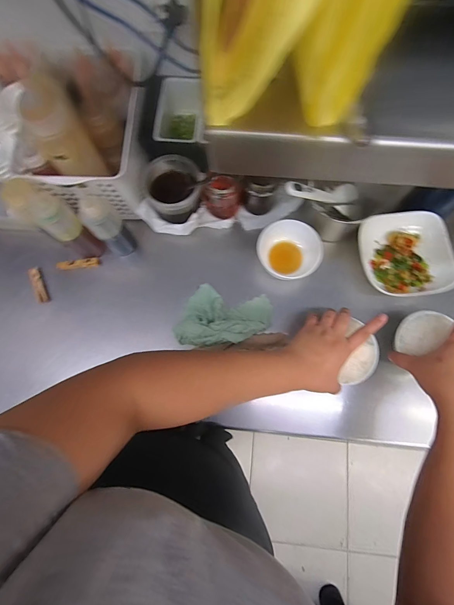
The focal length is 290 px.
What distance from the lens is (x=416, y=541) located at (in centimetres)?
30.8

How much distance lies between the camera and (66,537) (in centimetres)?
16.2

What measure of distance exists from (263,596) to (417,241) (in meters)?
0.56

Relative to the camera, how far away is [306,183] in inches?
18.62

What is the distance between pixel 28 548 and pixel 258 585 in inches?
5.55

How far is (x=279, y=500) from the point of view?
1200 mm

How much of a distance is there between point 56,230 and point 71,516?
0.39 metres

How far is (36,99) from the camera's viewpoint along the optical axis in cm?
35.5

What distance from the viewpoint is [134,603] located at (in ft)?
0.49

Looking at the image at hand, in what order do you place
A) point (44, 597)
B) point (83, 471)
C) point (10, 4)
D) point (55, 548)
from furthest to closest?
point (10, 4) > point (83, 471) > point (55, 548) > point (44, 597)

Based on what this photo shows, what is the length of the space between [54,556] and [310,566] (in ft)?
4.61

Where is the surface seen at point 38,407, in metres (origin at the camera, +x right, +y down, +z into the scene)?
(-0.144, 0.080, 0.223)

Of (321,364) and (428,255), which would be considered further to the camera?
(428,255)

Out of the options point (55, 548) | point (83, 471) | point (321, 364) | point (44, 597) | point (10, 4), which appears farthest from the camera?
point (10, 4)

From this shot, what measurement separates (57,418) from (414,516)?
387 millimetres

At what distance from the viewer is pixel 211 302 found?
52.2cm

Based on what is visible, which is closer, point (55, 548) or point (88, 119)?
point (55, 548)

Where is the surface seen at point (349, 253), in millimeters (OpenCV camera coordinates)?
(238, -96, 564)

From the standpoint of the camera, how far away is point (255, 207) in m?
0.54

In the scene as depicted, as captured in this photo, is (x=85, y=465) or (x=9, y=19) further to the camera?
(x=9, y=19)

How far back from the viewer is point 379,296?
55.9 cm

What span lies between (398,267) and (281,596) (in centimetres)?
50.3

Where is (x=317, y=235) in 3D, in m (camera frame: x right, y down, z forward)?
(0.153, -0.114, 0.495)
